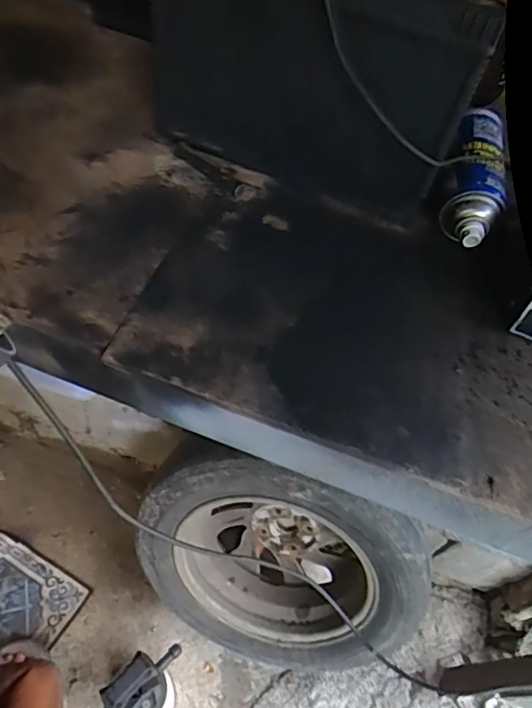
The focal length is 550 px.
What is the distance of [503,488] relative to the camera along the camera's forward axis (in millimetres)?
417

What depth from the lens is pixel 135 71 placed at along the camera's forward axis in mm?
686

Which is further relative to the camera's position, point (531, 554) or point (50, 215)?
point (50, 215)

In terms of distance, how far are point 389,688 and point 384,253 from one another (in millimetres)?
990

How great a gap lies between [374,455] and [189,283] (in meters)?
0.220

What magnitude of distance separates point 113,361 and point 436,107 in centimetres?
35.1

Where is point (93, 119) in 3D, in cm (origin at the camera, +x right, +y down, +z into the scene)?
(-19.4, -26.5, 61.5)

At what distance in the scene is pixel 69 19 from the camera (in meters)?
0.740

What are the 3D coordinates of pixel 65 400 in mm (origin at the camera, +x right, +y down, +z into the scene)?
(-407, 94, 1106)

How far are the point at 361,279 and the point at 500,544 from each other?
26.2cm

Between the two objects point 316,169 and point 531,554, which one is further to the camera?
point 316,169

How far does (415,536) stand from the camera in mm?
921

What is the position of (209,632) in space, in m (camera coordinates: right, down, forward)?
(-0.117, 0.576, 1.130)

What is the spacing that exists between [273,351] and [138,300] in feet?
0.409

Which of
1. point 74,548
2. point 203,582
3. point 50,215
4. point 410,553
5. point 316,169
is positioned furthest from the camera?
point 74,548

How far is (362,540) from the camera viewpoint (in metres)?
0.896

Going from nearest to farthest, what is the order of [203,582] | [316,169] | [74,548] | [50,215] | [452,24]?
1. [452,24]
2. [50,215]
3. [316,169]
4. [203,582]
5. [74,548]

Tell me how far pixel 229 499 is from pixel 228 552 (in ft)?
1.049

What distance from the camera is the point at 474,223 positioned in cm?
53.5

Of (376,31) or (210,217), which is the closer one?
(376,31)

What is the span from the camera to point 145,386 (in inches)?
18.05

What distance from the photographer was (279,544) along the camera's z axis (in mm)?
1151

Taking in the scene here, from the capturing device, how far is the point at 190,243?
519 mm
